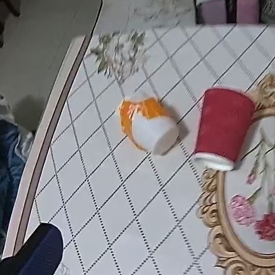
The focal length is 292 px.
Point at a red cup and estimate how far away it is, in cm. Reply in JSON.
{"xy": [223, 124], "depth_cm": 43.1}
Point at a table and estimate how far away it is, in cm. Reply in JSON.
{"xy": [131, 246], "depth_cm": 43.5}
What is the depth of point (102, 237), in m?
0.448
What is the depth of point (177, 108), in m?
0.534
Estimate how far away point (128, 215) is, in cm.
45.9
